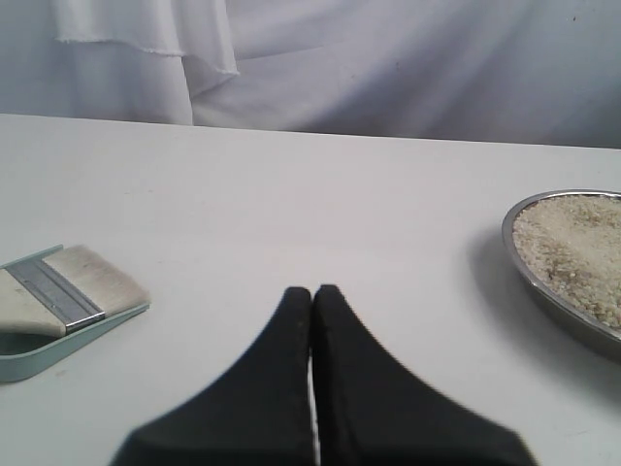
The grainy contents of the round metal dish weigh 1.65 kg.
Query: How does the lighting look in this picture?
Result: The lighting is soft and fairly even, with only gentle shadows on the white surface.
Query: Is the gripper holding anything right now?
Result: No, the gripper isn't holding anything that can be seen.
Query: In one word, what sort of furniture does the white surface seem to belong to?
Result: Table
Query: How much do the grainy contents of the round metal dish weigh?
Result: 1.65 kg
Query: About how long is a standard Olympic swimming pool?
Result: 50 metres
Query: what depth is the spot at (x=16, y=194) at
Result: Maybe 51.5 centimeters.
